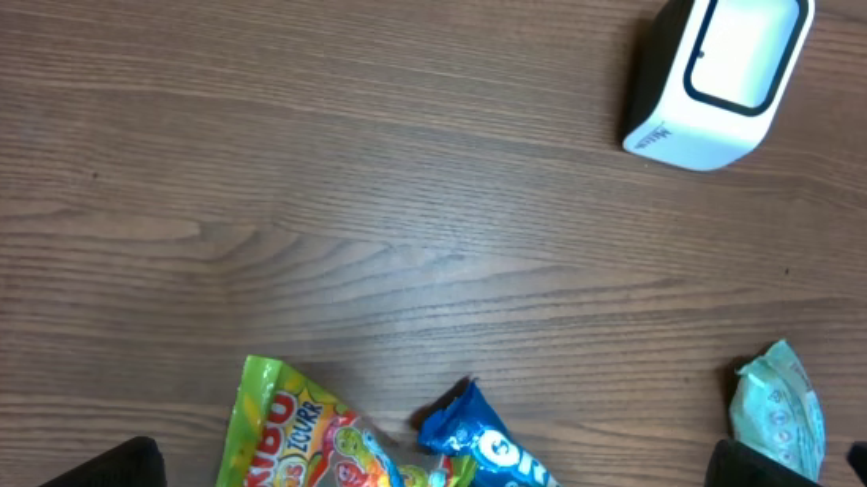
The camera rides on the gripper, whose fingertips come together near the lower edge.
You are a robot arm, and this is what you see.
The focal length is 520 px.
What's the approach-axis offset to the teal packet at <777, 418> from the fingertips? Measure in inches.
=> 9.1
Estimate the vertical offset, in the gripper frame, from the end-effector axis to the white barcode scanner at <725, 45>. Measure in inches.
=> up: 2.7
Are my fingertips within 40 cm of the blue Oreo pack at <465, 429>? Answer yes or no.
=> yes
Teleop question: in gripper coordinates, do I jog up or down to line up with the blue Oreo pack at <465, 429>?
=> down
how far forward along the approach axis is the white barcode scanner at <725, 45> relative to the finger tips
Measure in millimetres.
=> 316
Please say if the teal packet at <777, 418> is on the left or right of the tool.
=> right
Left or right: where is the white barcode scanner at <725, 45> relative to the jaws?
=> right
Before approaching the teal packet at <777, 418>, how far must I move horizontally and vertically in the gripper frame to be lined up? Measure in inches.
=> right: 10.4, then down: 7.3
